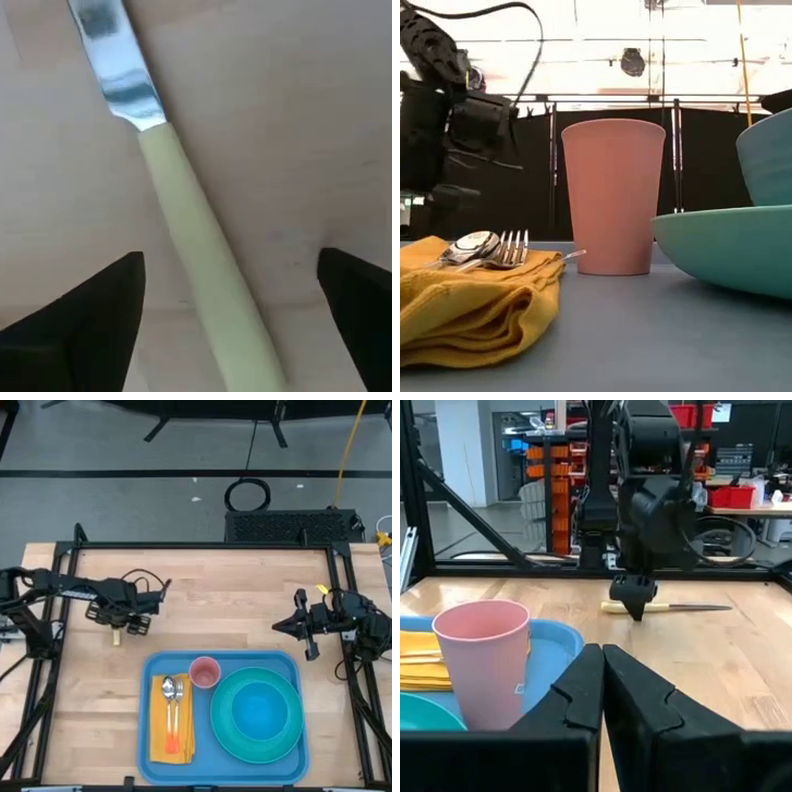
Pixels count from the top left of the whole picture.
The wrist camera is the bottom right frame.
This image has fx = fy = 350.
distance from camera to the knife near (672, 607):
2 ft
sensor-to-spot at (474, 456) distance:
15 ft
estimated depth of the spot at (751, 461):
12 ft
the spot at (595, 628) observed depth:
2 ft
